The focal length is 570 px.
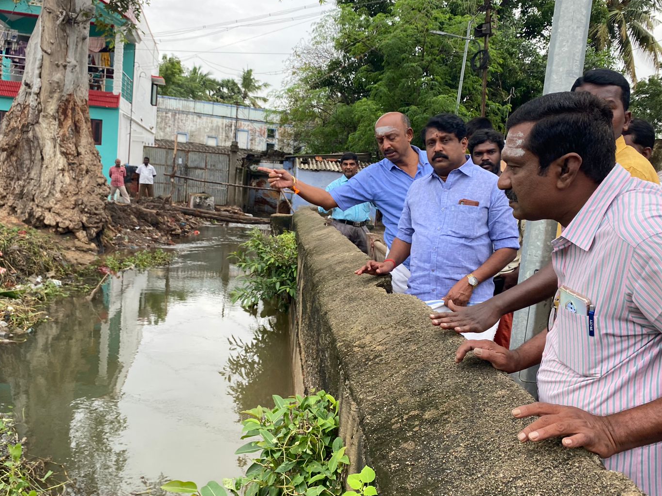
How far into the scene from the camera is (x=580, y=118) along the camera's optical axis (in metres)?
1.43

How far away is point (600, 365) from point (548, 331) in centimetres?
44

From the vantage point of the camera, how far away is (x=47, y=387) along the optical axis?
4535mm

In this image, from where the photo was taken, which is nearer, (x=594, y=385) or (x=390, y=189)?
(x=594, y=385)

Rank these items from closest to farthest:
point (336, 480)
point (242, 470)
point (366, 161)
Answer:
point (336, 480) → point (242, 470) → point (366, 161)

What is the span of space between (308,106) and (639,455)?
72.6ft

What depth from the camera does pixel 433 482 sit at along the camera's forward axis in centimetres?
131

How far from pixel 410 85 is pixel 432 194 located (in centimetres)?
1600

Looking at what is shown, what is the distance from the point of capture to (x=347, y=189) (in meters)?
3.92

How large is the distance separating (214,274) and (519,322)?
7.84m

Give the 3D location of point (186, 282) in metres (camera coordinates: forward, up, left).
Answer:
(9.24, -0.56, 2.37)

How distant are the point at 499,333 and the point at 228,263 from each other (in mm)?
8419

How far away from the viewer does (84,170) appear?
10.8m

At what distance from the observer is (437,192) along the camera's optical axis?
10.1 feet

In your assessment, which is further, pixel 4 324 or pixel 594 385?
pixel 4 324

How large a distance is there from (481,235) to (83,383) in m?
3.54

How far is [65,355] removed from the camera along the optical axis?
531 centimetres

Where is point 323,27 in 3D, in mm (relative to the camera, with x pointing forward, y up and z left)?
(22505, 8790, 286)

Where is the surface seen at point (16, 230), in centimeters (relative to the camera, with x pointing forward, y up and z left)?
(871, 27, 491)

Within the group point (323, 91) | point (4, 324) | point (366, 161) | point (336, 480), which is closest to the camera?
point (336, 480)

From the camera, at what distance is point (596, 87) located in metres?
2.62

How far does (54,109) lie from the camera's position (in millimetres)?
10455

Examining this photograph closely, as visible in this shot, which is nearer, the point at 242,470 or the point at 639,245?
the point at 639,245
